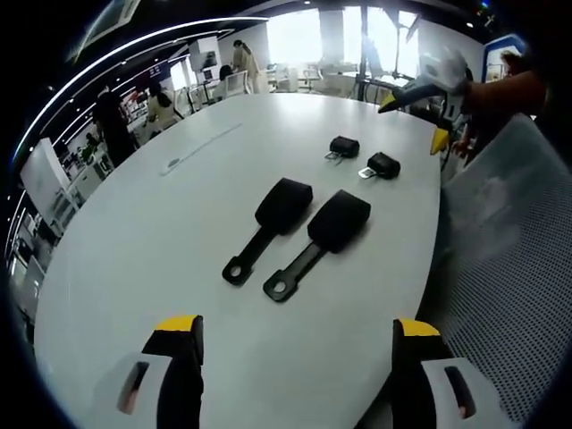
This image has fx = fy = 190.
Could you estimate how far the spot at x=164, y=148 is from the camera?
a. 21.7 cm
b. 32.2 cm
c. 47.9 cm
c. 47.9 cm
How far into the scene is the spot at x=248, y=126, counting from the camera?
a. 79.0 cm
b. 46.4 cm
b. 46.4 cm
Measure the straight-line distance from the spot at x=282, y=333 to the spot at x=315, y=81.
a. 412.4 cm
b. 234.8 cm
a. 412.4 cm
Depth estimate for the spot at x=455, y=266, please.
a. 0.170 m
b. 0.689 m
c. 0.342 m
a. 0.170 m
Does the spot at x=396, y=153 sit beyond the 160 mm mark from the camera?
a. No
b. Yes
b. Yes
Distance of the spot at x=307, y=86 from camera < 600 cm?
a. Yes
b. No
a. Yes
